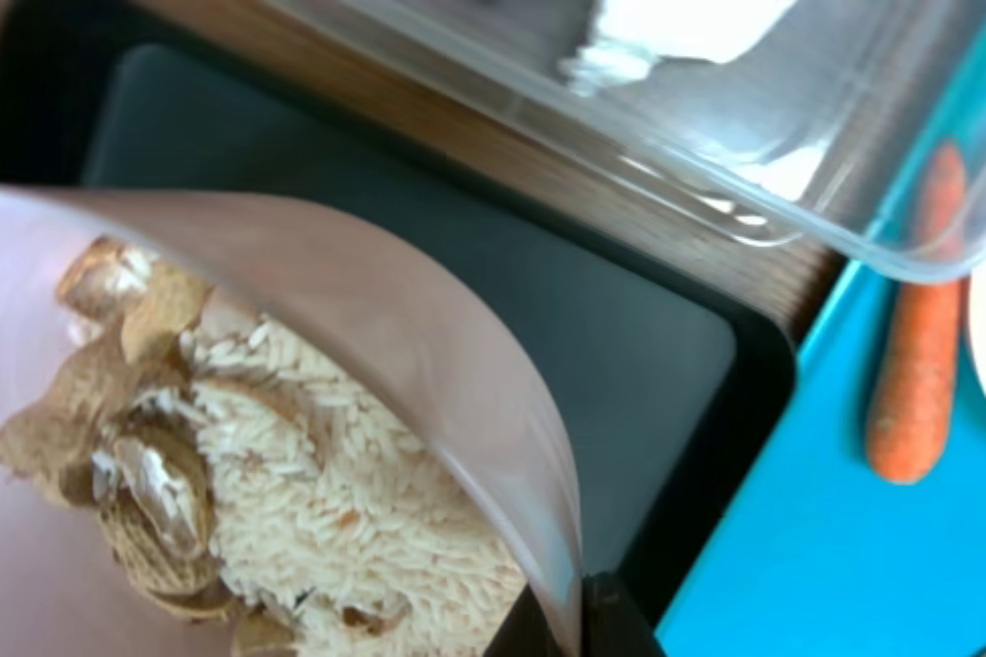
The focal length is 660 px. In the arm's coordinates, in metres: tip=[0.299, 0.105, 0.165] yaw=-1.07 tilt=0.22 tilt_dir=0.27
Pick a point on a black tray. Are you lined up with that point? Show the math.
Black tray: at (124, 108)
Spot straight below the gripper: (553, 345)
Gap right in the image ≈ -0.153 m
Gap up in the image ≈ 0.086 m
Image right, in the arm's axes = (cos(yaw), sin(yaw)) = (cos(-1.07), sin(-1.07)) = (0.480, -0.877)
Image up, in the arm's axes = (-sin(yaw), cos(yaw)) = (0.877, 0.480)
Move = gap right * image right + gap up * image up = -0.153 * (0.480, -0.877) + 0.086 * (0.877, 0.480) = (0.002, 0.175) m
Goal = tip + move = (0.299, 0.105) + (0.002, 0.175) = (0.301, 0.280) m
Distance to move = sqrt(0.002^2 + 0.175^2) = 0.175 m
Lined up (within 0.02 m)? 0.175 >= 0.02, so no
